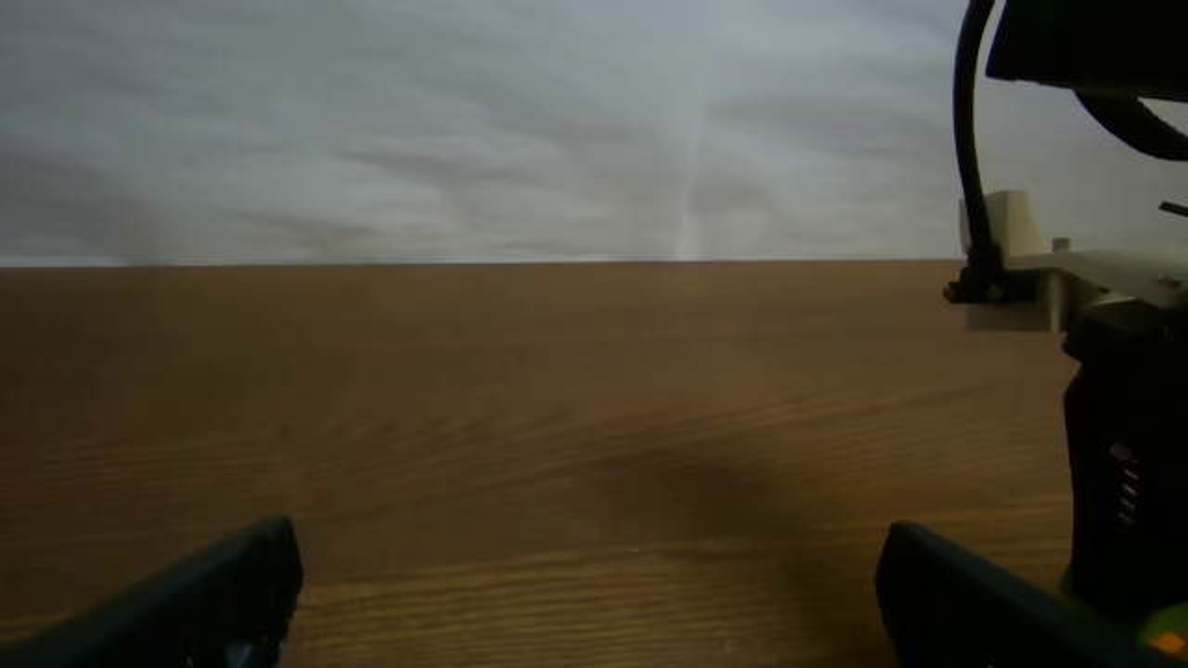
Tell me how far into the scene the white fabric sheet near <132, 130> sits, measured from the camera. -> 52.8 centimeters
